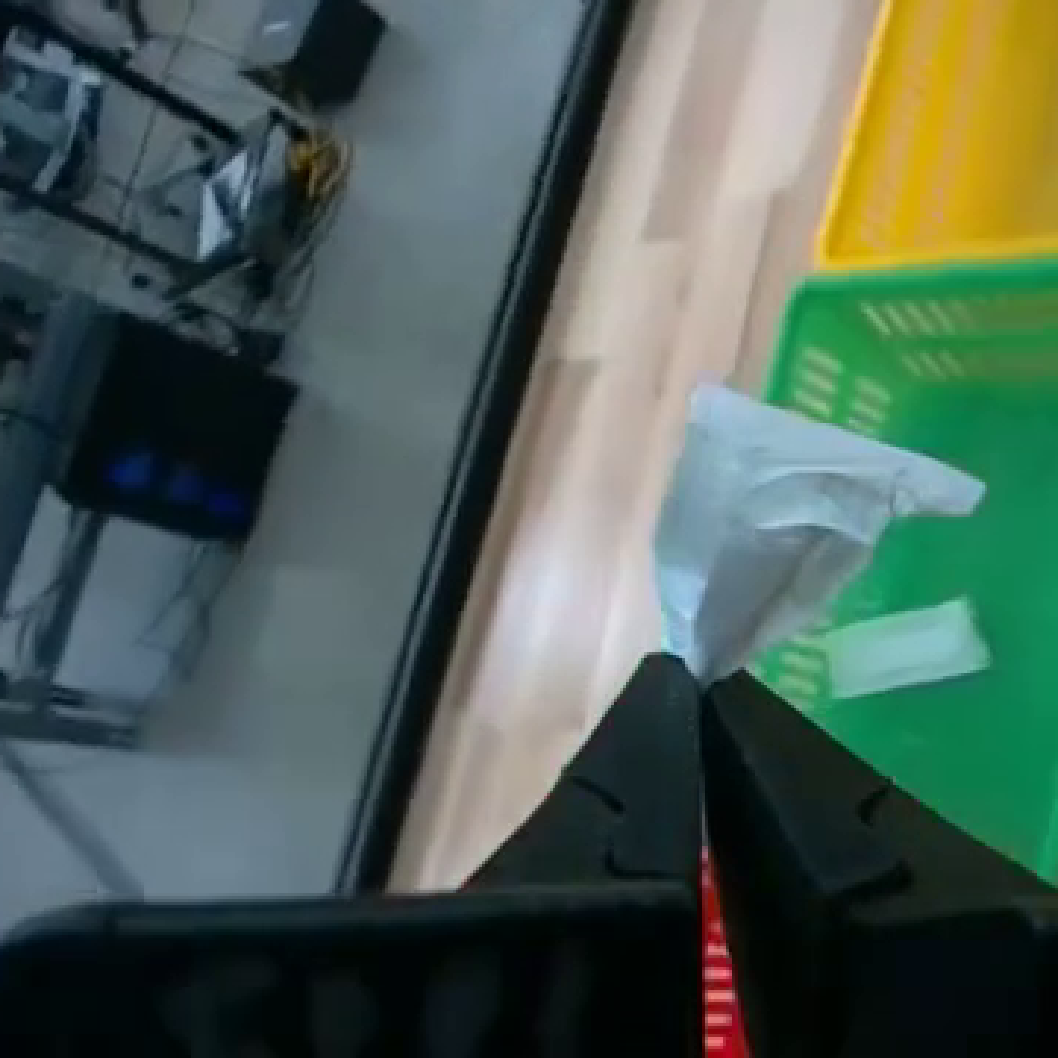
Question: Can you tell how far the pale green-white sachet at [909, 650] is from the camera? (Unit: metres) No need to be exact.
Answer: About 0.29 metres.

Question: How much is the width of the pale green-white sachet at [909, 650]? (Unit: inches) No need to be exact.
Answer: Probably around 1 inch.

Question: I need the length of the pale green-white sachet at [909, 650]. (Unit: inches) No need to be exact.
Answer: Approximately 2 inches.

